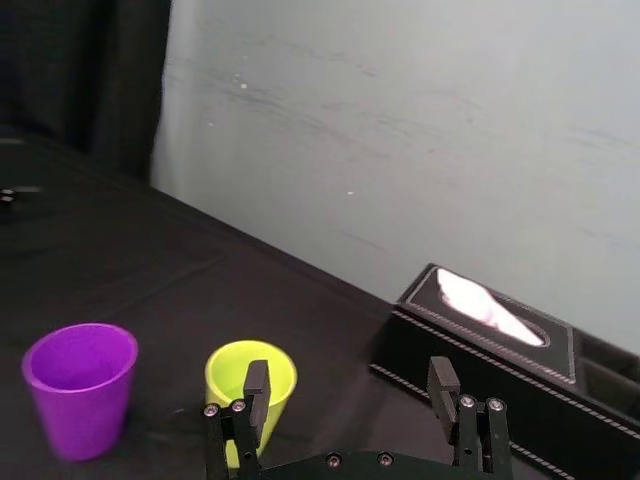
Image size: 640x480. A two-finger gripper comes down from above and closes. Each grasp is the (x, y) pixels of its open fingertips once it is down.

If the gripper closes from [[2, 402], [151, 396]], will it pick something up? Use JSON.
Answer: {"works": true}

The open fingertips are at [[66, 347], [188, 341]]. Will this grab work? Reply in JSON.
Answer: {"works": false, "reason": "slips"}

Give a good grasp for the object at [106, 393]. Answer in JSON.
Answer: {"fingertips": [[6, 401], [151, 373]]}

